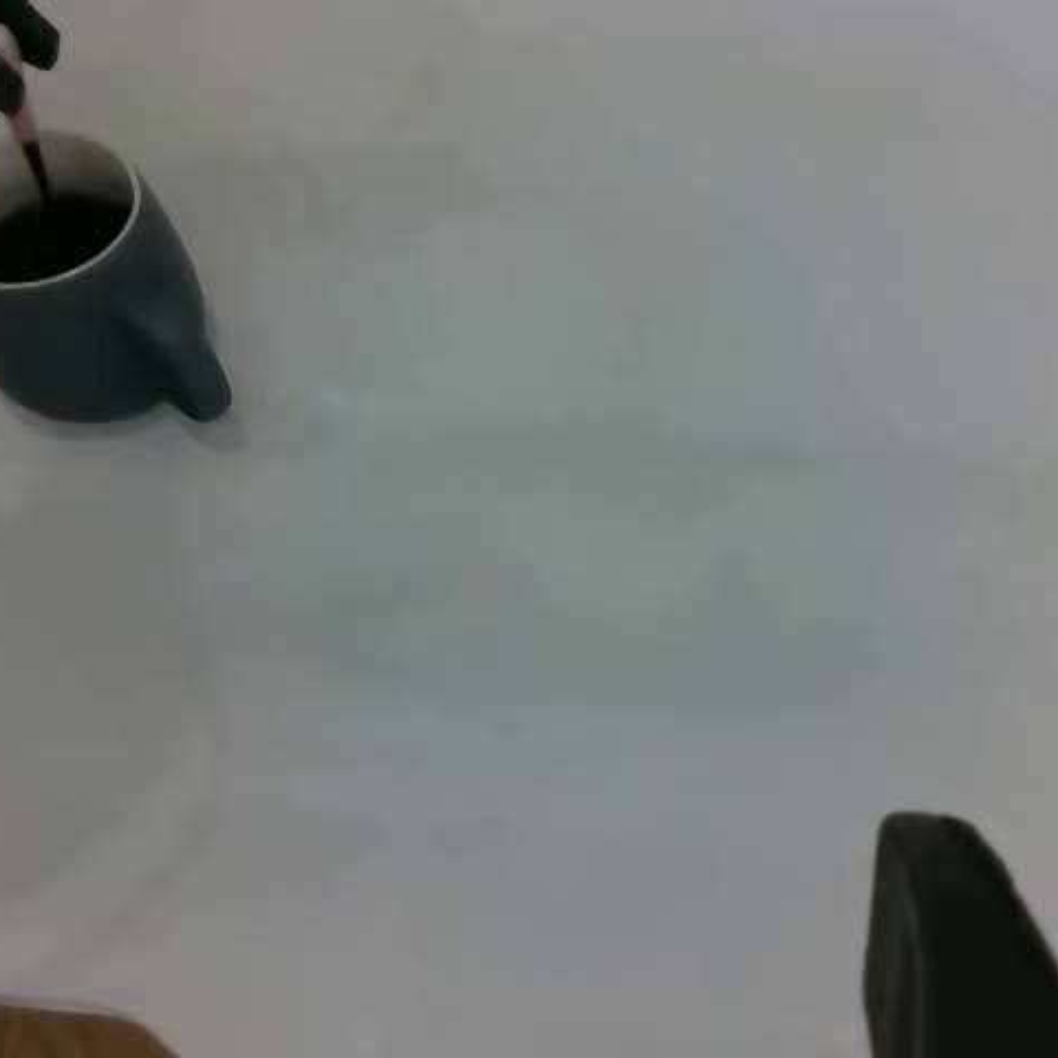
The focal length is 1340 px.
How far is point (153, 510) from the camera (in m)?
0.561
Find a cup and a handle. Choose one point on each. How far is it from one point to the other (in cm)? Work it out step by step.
Cup: at (95, 342), depth ≈ 53.8 cm
Handle: at (159, 329), depth ≈ 53.5 cm
Gap in the image plane ≈ 2.7 cm
Depth gap = 53.8 − 53.5 = 0.3 cm
Distance = √(gap in the image plane² + depth gap²) = √(2.7² + 0.3²) = 2.7 cm
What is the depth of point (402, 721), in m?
0.515
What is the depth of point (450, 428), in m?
0.584
